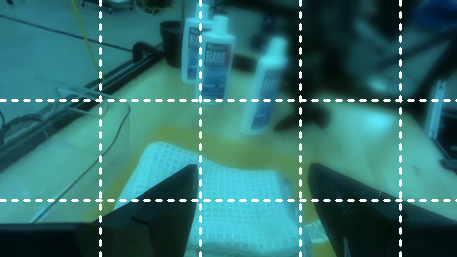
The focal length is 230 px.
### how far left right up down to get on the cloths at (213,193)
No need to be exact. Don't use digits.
Left: twenty-eight millimetres and down: ninety-two millimetres.

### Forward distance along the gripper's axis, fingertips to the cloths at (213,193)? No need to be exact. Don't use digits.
One hundred fourteen millimetres.

